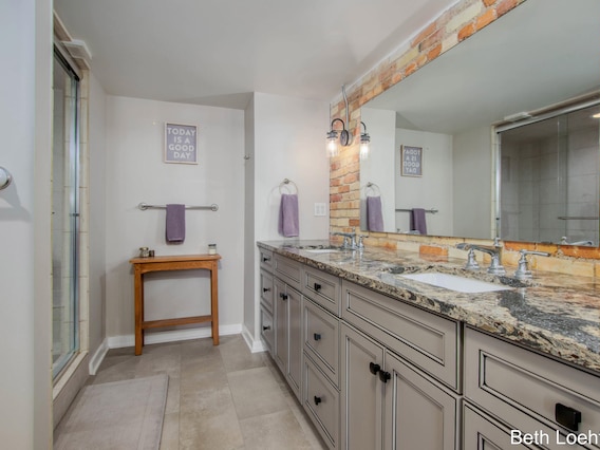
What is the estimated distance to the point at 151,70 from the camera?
7.70 feet

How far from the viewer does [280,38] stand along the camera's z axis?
194 cm

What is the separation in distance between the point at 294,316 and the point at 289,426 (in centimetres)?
57

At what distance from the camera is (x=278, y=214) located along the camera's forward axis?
9.20 feet

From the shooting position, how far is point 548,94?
121 centimetres

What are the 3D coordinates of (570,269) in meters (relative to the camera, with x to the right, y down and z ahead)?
(0.98, 0.16, 1.13)

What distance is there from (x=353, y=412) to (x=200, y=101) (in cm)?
279

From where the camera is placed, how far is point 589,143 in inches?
42.6

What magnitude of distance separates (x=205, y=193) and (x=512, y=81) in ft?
8.29

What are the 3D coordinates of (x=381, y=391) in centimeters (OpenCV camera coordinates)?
(27, 55, 104)

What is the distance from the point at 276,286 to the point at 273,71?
62.5 inches

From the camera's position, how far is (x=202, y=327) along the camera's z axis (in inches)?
120

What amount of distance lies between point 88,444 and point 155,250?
1.63 meters

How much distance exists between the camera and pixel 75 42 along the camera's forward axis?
1975mm

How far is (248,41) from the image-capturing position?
198cm

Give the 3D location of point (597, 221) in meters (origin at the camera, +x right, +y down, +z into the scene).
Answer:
(1.01, -0.01, 1.06)

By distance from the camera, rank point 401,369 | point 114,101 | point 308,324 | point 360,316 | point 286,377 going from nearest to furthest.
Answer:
point 401,369 < point 360,316 < point 308,324 < point 286,377 < point 114,101

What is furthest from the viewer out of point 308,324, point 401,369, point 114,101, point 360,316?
point 114,101

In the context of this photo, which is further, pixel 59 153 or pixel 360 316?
pixel 59 153

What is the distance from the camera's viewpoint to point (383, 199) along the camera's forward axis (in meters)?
2.25

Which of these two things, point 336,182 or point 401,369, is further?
point 336,182

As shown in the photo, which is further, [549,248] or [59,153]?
[59,153]

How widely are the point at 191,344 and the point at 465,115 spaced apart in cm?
275
